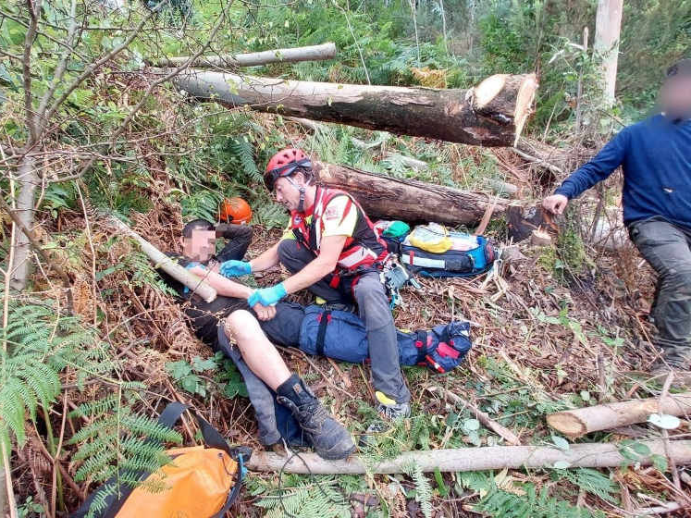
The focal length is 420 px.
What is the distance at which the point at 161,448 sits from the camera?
1857 millimetres

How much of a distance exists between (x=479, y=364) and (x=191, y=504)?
2.11 metres

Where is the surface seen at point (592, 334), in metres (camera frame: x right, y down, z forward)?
(1.99, 0.61, 3.50)

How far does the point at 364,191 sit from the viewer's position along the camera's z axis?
13.5 ft

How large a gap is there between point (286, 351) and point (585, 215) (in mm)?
3254

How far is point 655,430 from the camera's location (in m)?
2.62

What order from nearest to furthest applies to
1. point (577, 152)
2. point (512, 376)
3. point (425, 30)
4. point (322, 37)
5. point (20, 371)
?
1. point (20, 371)
2. point (512, 376)
3. point (577, 152)
4. point (322, 37)
5. point (425, 30)

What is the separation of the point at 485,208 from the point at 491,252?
0.62 metres

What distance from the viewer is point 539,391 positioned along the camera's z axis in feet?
9.49

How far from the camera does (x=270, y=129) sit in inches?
179

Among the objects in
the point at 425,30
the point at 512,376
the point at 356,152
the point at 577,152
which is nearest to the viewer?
the point at 512,376

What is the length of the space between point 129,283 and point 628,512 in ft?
10.1

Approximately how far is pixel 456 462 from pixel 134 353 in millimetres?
1987

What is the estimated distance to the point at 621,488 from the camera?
237 centimetres

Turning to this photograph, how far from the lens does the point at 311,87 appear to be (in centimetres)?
341

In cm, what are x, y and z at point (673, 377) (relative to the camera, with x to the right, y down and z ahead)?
(223, 81, 298)

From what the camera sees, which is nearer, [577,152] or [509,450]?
[509,450]

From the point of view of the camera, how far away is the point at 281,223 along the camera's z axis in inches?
164

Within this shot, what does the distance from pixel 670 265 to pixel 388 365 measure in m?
2.22

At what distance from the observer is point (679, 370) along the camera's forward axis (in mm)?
3088

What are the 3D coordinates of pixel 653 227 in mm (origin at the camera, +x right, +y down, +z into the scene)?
(2353, -246, 3346)

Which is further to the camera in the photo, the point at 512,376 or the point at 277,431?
the point at 512,376
